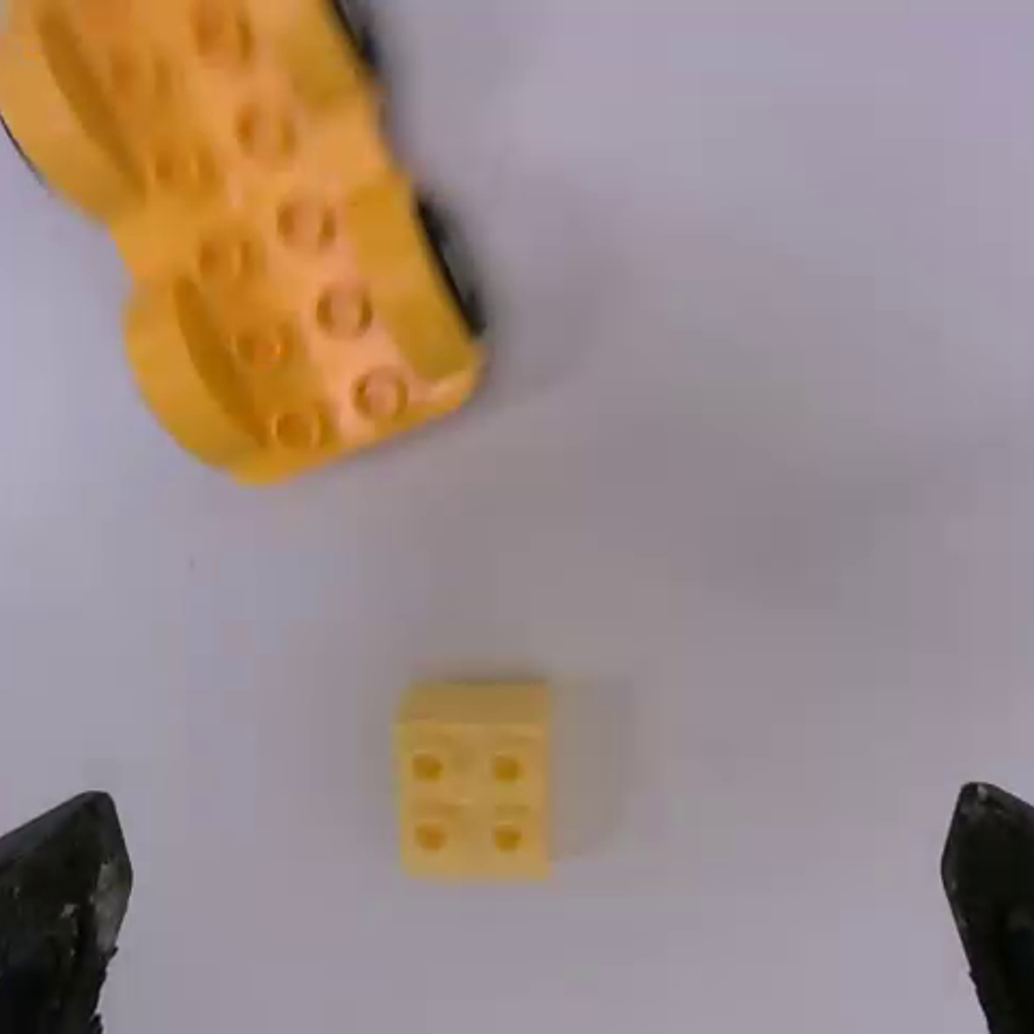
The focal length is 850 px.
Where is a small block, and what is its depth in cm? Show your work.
Location: (470, 778)
Opposite edges: (472, 681), (472, 879)
Size in the image = 879 - 681 = 198 px
Actual size ≈ 4.0 cm
Depth = focal length · actual size / size in the image = 850 · 4.0 / 198 = 17.2 cm
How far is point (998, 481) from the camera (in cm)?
16.7
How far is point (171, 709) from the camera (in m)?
0.191
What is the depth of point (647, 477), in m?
0.171
